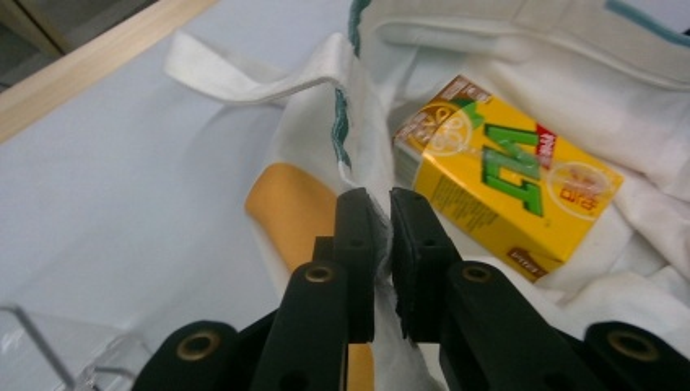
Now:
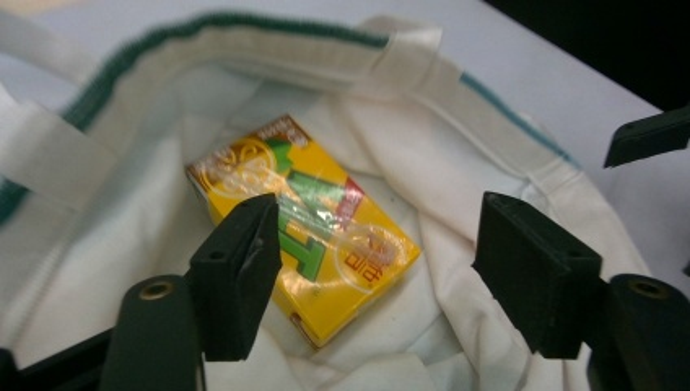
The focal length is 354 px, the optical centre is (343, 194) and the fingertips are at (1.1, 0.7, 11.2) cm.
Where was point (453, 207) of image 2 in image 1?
[619, 145]
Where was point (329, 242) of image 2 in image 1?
[541, 181]
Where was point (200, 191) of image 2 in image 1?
[412, 155]
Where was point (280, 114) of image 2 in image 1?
[454, 76]
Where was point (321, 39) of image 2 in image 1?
out of view
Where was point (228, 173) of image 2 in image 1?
[432, 134]
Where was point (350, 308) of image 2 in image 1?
[580, 234]
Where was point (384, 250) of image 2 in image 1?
[591, 182]
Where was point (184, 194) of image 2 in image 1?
[393, 165]
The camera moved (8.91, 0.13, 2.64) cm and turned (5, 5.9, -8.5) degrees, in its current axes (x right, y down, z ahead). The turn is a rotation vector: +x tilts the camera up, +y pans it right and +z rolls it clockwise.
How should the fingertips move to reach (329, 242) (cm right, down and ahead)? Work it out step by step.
Match in image 1: (541, 181)
Lens distortion: small
Corrected for the turn = (541, 181) rotated by (-5, -5.9, 8.5) degrees = (494, 237)
Parallax in x = 494 - 329 = 165 px
Pixels from centre = 494 - 343 = 151 px
Depth = (focal length * move right - pixels from centre * move ahead) / parallax = (354 * 8.91 - 151 * 2.64) / 165 = (3154.14 - 398.64) / 165 = 2755.5 / 165 = 16.7 cm
Right of the camera = (x - centre x) * depth / focal length = (329 - 343) * 16.7 / 354 = -0.7 cm
Down from the camera = (y - centre y) * depth / focal length = (242 - 194) * 16.7 / 354 = 2.3 cm
Offset = (right, down, depth) - fingertips = (-0.7, 2.3, 16.7) - (1.1, 0.7, 11.2) = (-1.8, 1.6, 5.5) cm
Between the fingers? no
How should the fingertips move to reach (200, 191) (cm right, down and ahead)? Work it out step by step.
Match in image 1: (412, 155)
Lens distortion: small
Corrected for the turn = (412, 155) rotated by (-5, -5.9, 8.5) degrees = (377, 194)
Parallax in x = 377 - 200 = 177 px
Pixels from centre = 377 - 343 = 34 px
Depth = (focal length * move right - pixels from centre * move ahead) / parallax = (354 * 8.91 - 34 * 2.64) / 177 = (3154.14 - 89.76) / 177 = 3064.38 / 177 = 17.3 cm
Right of the camera = (x - centre x) * depth / focal length = (200 - 343) * 17.3 / 354 = -7.0 cm
Down from the camera = (y - centre y) * depth / focal length = (191 - 194) * 17.3 / 354 = -0.1 cm
Offset = (right, down, depth) - fingertips = (-7.0, -0.1, 17.3) - (1.1, 0.7, 11.2) = (-8.1, -0.8, 6.1) cm
Between the fingers? no
